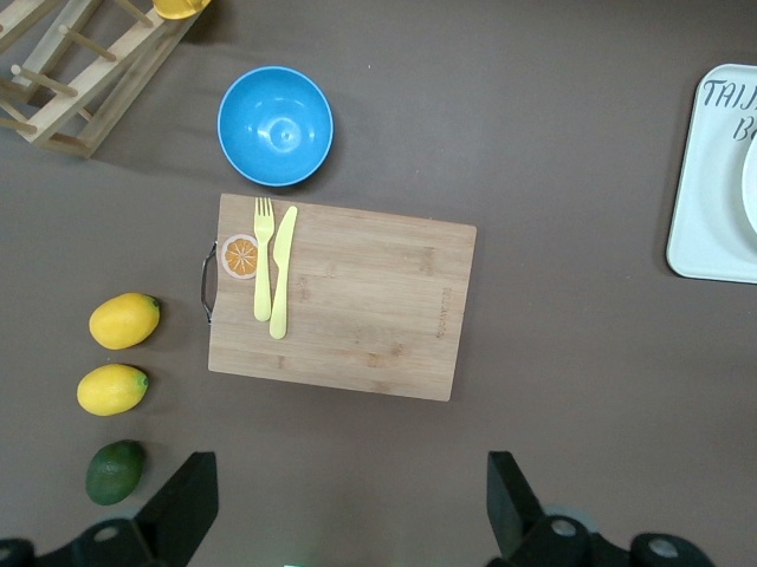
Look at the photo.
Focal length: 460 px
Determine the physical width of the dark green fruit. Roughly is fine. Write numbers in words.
six centimetres
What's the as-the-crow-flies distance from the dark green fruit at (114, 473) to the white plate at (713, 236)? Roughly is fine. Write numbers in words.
eighty-four centimetres
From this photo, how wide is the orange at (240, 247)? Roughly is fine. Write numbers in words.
five centimetres
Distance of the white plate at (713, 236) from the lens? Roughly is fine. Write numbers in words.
fifty-nine centimetres
